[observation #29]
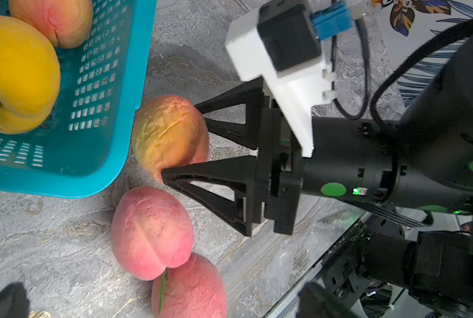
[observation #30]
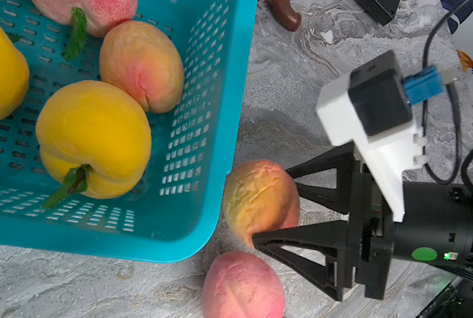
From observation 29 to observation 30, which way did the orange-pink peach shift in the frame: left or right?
right
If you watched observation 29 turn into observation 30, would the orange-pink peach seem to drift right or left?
right
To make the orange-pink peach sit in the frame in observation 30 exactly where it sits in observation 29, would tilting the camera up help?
no
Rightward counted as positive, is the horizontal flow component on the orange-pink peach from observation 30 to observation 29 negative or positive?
negative
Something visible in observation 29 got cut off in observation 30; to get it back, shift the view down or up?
down
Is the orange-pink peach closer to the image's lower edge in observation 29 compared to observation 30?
no
